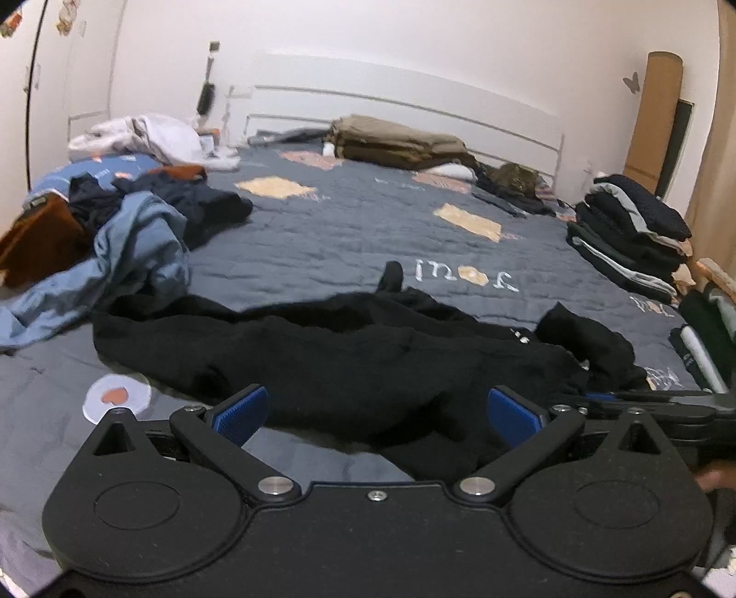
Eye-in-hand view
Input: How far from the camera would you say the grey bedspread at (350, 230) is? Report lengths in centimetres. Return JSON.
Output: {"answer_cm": 67.1}
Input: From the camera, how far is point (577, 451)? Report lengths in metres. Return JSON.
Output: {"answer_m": 0.083}
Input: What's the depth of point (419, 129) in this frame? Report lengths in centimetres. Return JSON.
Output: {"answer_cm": 161.7}
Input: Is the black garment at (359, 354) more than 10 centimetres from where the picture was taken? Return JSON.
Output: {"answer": true}
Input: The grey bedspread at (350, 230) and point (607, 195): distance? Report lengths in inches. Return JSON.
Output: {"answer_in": 31.2}
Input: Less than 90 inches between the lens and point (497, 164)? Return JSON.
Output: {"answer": true}
